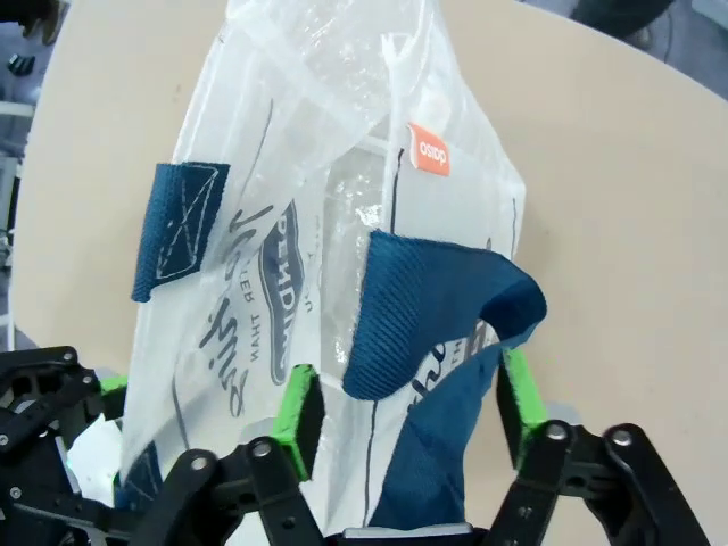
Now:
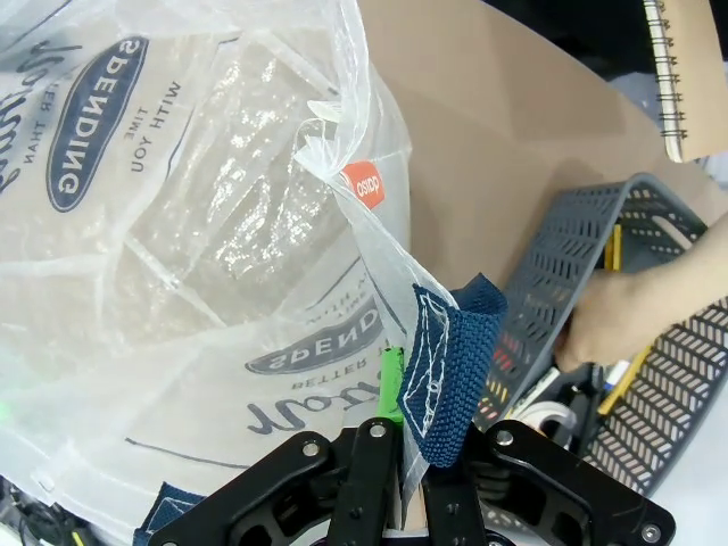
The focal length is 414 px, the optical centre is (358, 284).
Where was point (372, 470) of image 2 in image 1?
on the gripper
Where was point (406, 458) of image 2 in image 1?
on the gripper
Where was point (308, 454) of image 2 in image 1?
on the gripper
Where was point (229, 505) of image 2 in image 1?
on the gripper
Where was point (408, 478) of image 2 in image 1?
on the gripper
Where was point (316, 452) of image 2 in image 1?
on the gripper
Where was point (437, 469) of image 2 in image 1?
on the gripper
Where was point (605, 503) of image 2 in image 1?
on the gripper
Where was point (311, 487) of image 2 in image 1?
on the gripper
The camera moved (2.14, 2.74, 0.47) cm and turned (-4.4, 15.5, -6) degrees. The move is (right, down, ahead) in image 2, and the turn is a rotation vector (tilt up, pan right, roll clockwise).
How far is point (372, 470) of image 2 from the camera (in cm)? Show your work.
Same point in image 1: it moves with the camera, so can't triangulate
Estimated depth ≈ 9.0 cm
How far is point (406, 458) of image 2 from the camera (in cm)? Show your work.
Same point in image 1: it moves with the camera, so can't triangulate
Estimated depth ≈ 10.0 cm
